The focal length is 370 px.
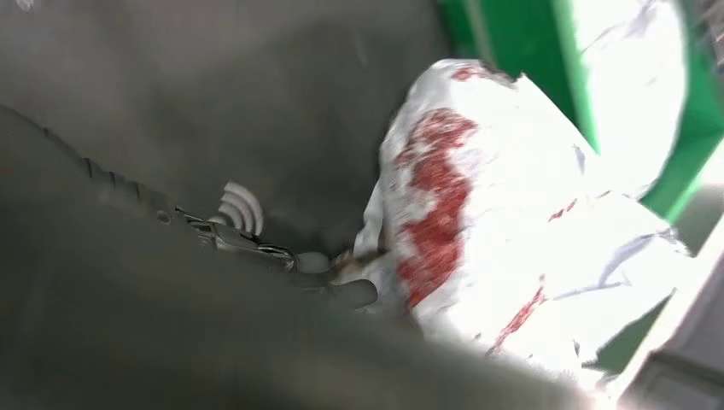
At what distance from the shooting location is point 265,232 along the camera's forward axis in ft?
0.72

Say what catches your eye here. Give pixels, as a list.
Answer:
- parcel [504, 206]

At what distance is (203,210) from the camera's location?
199 millimetres

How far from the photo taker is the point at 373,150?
0.25 meters
